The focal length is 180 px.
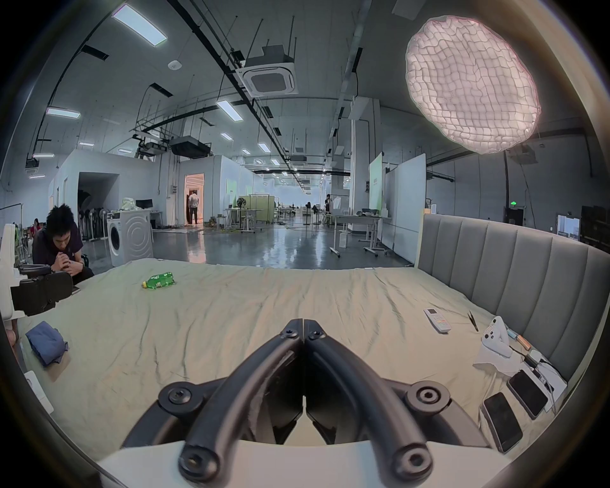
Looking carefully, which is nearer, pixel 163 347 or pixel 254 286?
pixel 163 347

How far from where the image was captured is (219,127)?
227.27 inches

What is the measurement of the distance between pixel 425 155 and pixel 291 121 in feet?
19.717

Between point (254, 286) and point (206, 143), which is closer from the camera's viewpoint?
point (254, 286)

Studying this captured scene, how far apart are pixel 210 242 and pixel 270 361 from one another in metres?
4.664

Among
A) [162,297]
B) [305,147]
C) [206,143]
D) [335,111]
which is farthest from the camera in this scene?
[305,147]

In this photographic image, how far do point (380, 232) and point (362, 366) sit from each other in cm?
459.6

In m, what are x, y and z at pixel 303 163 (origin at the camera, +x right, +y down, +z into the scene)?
(-0.072, -3.475, 7.251)

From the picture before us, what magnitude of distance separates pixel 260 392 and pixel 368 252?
12.298ft

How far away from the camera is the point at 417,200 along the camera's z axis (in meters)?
2.425

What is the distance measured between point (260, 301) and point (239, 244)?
3708mm

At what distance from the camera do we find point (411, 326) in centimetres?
46.5

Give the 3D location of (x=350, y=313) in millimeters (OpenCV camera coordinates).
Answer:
(152, 235, 569)

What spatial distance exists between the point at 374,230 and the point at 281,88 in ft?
11.275

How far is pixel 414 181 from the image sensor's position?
2.484 m

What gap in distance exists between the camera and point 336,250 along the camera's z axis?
3382 millimetres

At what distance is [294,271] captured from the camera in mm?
966

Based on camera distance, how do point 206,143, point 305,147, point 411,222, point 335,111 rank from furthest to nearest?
1. point 305,147
2. point 206,143
3. point 335,111
4. point 411,222

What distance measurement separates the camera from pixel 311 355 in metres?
0.078

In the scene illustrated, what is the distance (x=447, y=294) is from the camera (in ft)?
2.052

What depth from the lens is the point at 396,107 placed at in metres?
4.735

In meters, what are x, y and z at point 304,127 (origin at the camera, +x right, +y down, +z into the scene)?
(-0.030, -4.849, 6.510)

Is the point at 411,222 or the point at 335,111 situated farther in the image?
the point at 335,111
